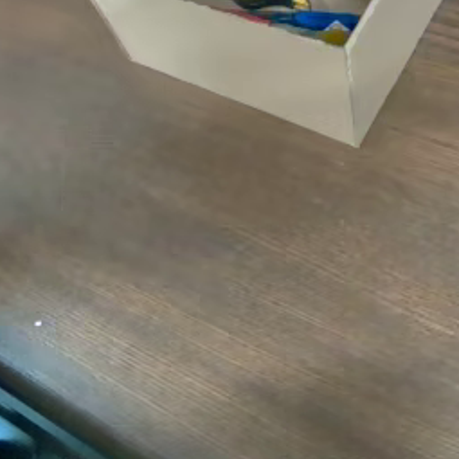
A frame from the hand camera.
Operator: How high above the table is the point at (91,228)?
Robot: 0.000 m
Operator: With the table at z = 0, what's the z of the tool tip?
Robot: 0.245 m
